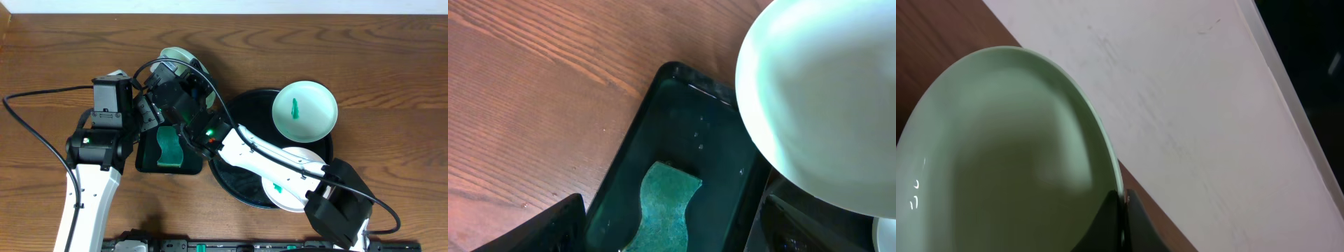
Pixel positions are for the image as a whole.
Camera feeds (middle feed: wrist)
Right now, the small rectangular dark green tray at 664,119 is 23 centimetres from the gripper tips.
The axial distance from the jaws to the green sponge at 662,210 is 13 centimetres.
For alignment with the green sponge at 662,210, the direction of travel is left.
